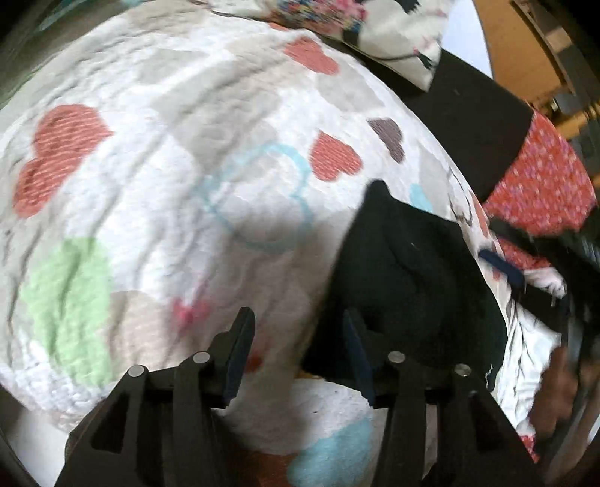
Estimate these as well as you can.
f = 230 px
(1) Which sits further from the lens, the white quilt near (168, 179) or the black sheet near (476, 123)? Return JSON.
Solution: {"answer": "black sheet"}
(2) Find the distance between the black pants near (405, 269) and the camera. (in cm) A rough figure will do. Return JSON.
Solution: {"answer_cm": 21}
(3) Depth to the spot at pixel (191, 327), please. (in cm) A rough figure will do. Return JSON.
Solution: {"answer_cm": 12}
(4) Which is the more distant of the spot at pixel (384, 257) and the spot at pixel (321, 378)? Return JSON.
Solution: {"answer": "spot at pixel (384, 257)"}
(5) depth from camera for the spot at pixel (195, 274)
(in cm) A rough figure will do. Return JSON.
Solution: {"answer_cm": 13}
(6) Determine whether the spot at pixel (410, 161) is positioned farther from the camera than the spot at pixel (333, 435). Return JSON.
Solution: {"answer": true}
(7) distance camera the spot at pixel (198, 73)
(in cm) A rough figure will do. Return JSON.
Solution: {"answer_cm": 13}
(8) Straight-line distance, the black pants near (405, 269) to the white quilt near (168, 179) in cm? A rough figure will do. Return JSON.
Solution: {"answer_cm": 21}
